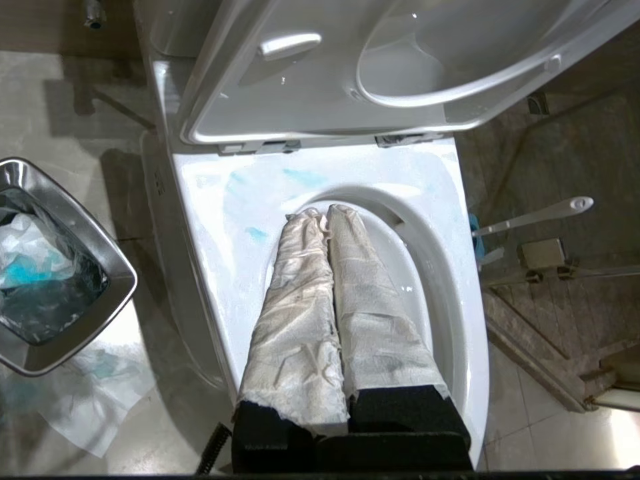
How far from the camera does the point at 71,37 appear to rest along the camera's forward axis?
74.8 cm

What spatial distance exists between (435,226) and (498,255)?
1.387ft

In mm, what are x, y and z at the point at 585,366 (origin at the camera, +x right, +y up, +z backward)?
(770, -370, -1326)

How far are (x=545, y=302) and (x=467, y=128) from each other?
0.92m

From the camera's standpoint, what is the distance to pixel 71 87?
2.592 feet

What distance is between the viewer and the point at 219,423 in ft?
2.64

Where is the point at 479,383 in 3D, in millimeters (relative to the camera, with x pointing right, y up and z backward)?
(210, -190, -594)

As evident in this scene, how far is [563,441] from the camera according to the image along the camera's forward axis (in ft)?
4.07

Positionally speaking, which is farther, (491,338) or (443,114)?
(491,338)

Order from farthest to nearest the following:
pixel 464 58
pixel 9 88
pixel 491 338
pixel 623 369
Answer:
pixel 623 369
pixel 491 338
pixel 9 88
pixel 464 58

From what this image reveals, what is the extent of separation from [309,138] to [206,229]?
0.492 ft

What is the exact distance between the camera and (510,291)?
1254 mm

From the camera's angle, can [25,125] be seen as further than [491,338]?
No

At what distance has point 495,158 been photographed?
4.318ft

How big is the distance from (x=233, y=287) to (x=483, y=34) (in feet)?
1.07

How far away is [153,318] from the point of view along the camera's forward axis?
2.599 feet

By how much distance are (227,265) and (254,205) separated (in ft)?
0.24

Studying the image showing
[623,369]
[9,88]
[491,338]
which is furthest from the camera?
[623,369]

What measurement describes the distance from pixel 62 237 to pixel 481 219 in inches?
41.12

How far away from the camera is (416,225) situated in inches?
23.93

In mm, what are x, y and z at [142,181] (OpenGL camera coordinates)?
(-347, 116, -822)

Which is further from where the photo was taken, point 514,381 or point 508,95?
point 514,381

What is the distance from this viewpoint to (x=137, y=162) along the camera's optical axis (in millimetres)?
824
